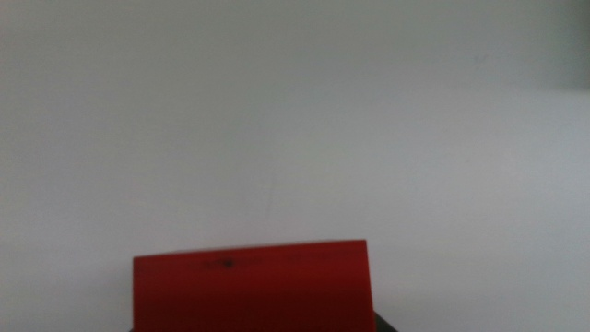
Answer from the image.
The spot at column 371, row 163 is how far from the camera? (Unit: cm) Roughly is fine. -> 14 centimetres
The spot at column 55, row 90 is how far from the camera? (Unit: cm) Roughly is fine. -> 15 centimetres
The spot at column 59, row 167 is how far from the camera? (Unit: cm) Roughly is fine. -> 15 centimetres
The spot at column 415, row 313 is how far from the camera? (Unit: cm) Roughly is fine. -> 14 centimetres
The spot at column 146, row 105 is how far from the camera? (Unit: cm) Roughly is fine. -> 15 centimetres
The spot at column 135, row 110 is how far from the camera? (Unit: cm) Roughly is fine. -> 15 centimetres
